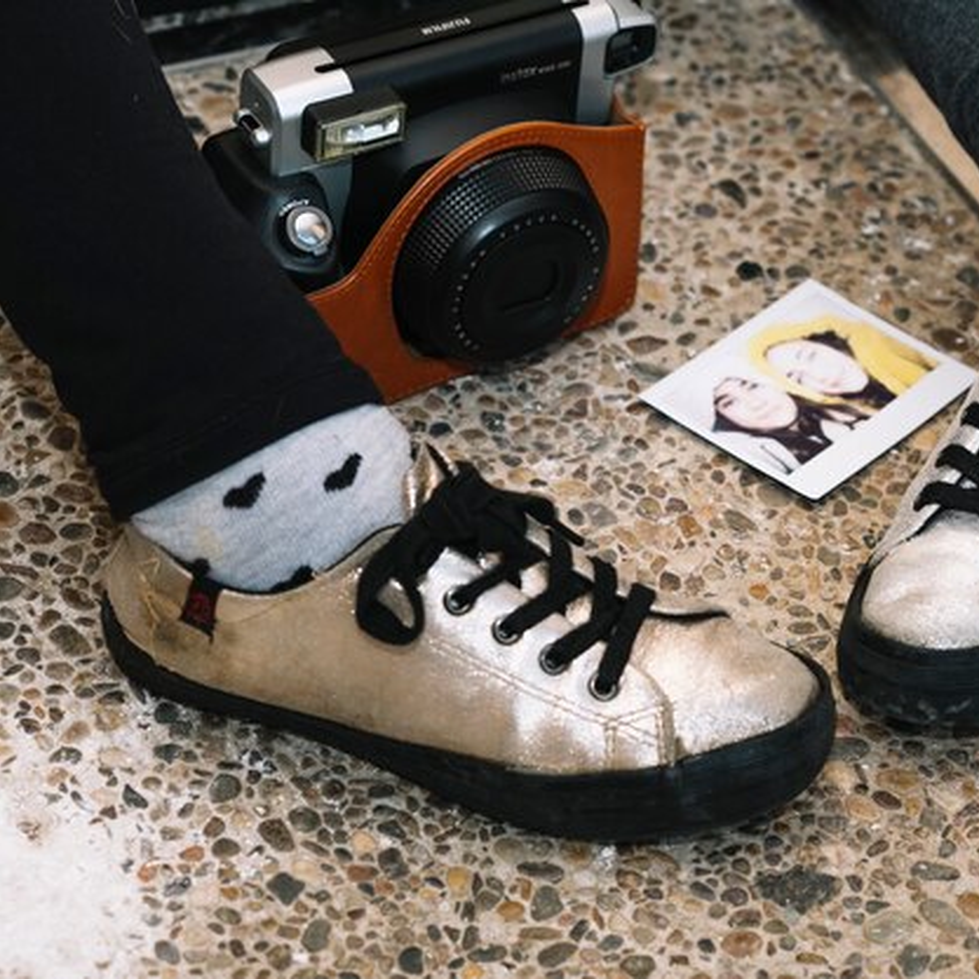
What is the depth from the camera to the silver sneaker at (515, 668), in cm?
108.1
